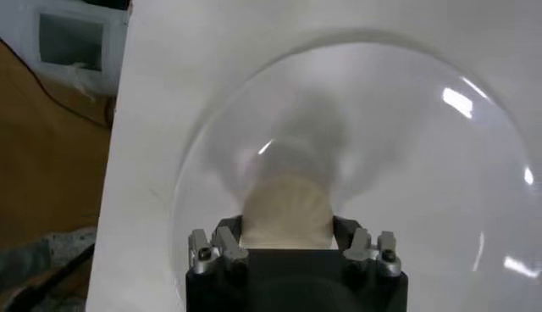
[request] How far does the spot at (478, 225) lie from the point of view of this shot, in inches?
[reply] 10.1 in
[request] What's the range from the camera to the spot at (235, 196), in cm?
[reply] 25.1 cm
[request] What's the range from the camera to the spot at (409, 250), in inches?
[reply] 10.2 in
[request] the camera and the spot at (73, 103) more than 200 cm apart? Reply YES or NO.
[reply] NO
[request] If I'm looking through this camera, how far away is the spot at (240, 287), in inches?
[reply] 5.3 in
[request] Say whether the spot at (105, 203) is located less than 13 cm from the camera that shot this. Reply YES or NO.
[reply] NO
